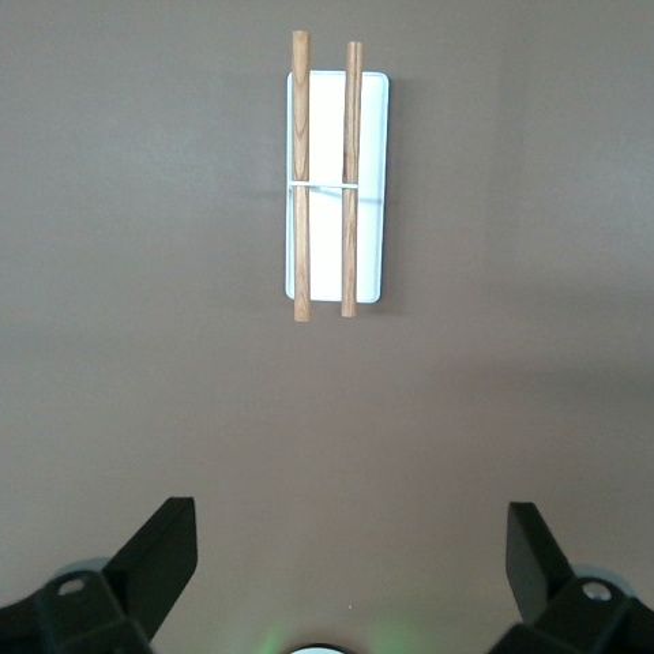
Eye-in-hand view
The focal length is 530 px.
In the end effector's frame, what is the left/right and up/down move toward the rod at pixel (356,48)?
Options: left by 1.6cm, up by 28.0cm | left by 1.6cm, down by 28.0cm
left by 1.6cm, up by 28.0cm
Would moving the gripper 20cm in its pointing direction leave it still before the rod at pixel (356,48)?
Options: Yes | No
Yes
